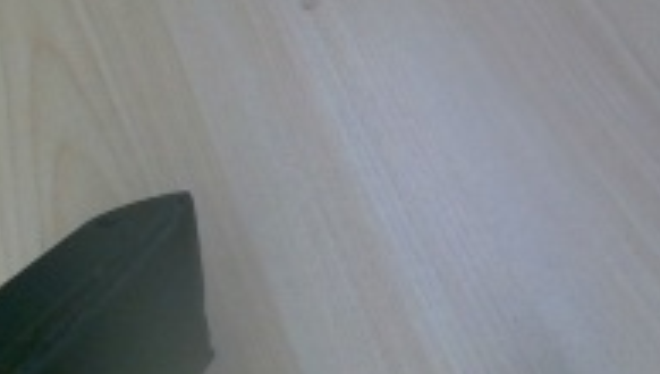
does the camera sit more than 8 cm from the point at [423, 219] Yes.
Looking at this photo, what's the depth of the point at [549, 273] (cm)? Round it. Roughly 18 cm.
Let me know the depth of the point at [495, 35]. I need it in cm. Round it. Roughly 22 cm.
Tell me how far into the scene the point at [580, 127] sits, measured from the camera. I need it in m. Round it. Roughly 0.20 m.
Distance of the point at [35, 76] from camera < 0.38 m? Yes.
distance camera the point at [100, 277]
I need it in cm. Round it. Roughly 8 cm.
